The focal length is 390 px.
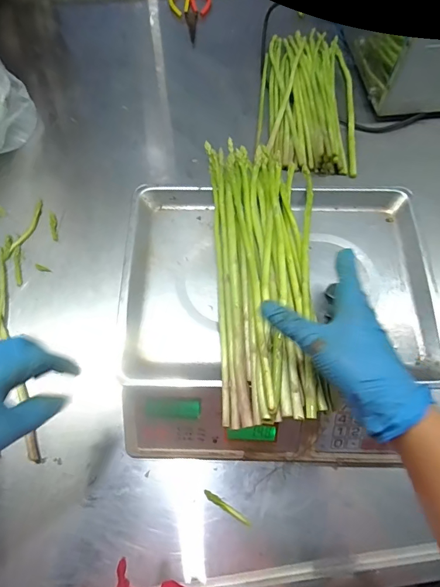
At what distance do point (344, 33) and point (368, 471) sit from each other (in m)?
0.777

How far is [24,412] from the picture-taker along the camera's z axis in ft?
0.919

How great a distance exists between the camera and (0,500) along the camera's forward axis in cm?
43.3

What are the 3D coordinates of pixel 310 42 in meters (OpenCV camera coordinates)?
(0.168, -0.465, 0.715)

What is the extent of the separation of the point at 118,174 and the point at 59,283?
207 millimetres

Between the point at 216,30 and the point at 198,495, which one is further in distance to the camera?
the point at 216,30

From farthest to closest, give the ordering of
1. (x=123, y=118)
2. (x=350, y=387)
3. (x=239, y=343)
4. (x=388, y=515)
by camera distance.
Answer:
(x=123, y=118)
(x=388, y=515)
(x=239, y=343)
(x=350, y=387)

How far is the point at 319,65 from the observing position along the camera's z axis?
0.685 meters

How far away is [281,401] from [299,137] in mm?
467

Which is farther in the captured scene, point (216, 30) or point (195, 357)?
point (216, 30)

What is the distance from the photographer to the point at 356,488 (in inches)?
17.20

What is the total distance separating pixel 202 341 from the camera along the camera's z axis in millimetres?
409

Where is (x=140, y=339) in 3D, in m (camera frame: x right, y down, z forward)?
(-0.083, 0.048, 0.405)

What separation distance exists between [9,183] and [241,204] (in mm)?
454

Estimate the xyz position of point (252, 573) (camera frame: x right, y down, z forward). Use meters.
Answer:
(0.034, 0.293, 0.403)

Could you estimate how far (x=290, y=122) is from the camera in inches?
25.77

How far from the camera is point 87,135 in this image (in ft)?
2.166

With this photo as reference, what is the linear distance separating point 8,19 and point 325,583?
1118 millimetres

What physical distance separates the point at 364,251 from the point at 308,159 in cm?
23.9

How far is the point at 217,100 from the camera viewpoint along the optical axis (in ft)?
2.267

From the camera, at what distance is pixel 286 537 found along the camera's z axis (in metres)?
0.420

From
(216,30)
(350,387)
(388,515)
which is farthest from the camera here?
(216,30)

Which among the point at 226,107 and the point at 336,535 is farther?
the point at 226,107
